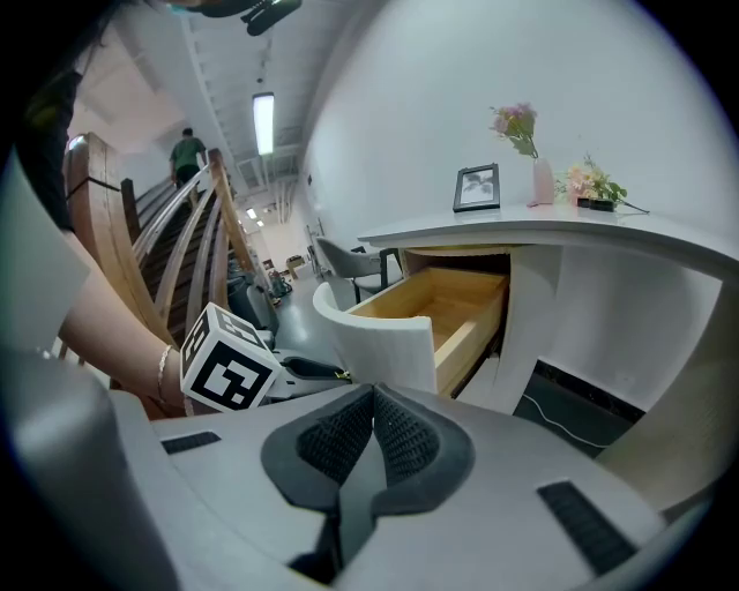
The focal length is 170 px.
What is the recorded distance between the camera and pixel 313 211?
320.7cm

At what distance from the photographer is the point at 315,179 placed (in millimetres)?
2396

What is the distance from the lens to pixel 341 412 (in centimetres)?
7.8

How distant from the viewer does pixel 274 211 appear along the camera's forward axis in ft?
13.705

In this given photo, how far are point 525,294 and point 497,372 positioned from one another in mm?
208

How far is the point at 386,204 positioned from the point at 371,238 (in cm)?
113.5

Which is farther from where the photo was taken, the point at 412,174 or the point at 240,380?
the point at 412,174

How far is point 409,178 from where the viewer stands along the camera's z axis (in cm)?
94.8

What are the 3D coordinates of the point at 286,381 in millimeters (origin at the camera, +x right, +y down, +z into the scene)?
(-94, 95, 169)

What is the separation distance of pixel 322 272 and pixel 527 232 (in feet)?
13.536

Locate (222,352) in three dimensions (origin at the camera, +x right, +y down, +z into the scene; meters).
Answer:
(-0.112, 0.044, 0.104)

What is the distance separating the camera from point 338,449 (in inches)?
2.86

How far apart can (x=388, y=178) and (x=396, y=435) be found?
1.361 m

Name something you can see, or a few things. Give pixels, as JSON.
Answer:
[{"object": "pink vase", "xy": [543, 181]}]

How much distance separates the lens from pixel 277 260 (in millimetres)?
4580

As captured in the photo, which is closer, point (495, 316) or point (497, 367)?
point (495, 316)

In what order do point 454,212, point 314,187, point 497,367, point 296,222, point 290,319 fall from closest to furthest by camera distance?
point 497,367, point 454,212, point 290,319, point 314,187, point 296,222

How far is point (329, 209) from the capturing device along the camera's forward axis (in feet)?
7.888
